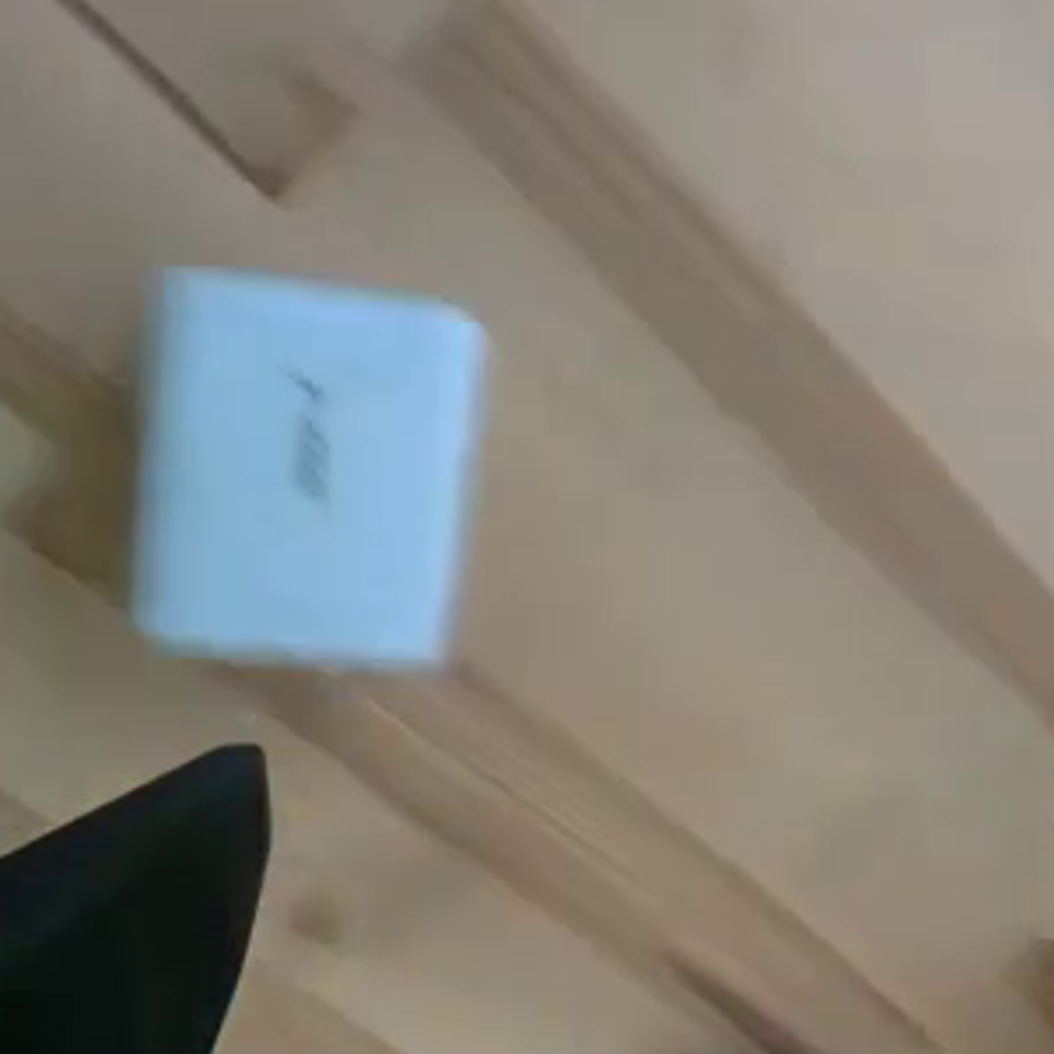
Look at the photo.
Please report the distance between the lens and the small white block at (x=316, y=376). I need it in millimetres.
~134 millimetres
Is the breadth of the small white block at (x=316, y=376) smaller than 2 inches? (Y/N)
Y
